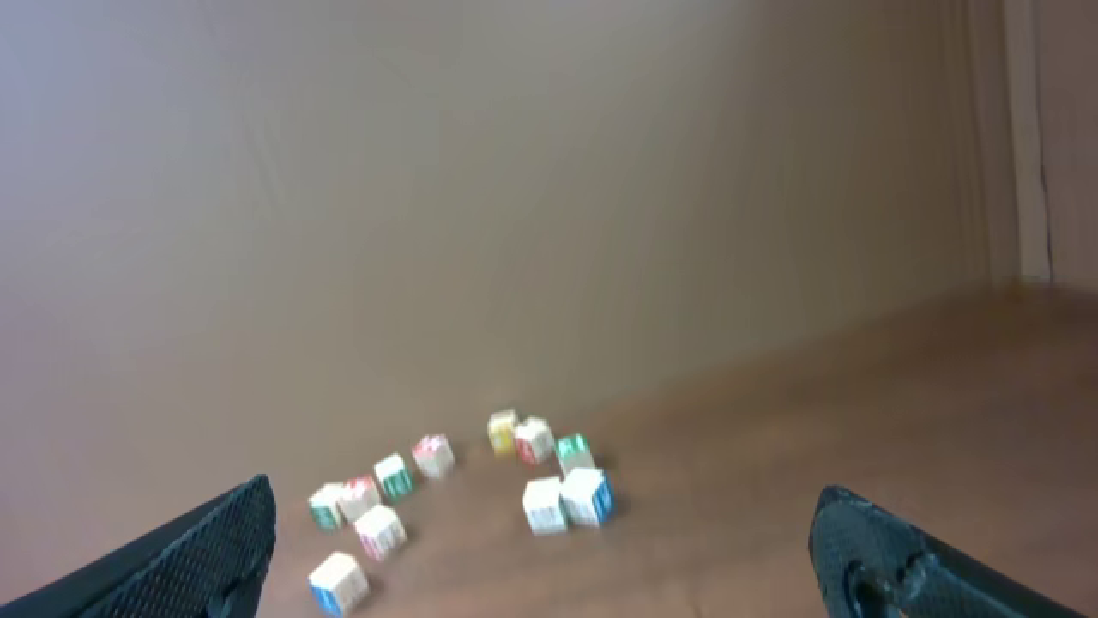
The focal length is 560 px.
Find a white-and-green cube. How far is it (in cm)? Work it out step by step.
Position in the image: (390, 469)
Edge pixels: (384, 458), (403, 495)
Apparent span = sqrt((403 - 384)^2 + (495 - 458)^2) = 42 px
Real span ≈ 4.4 cm
Distance from the camera = focal length * real span / apparent span = 560 * 4.4 / 42 = 58.7 cm
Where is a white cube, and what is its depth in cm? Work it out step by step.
Position in the image: (542, 508)
Edge pixels: (539, 479), (548, 533)
Apparent span = sqrt((548 - 539)^2 + (533 - 479)^2) = 55 px
Real span ≈ 4.4 cm
Distance from the camera = focal length * real span / apparent span = 560 * 4.4 / 55 = 44.8 cm
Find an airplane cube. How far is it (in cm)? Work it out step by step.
Position in the image: (380, 526)
Edge pixels: (365, 513), (394, 548)
Apparent span = sqrt((394 - 365)^2 + (548 - 513)^2) = 45 px
Real span ≈ 4.1 cm
Distance from the camera = focal length * real span / apparent span = 560 * 4.1 / 45 = 51.0 cm
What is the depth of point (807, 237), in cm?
61.3
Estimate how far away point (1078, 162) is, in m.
0.54
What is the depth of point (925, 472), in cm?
39.0
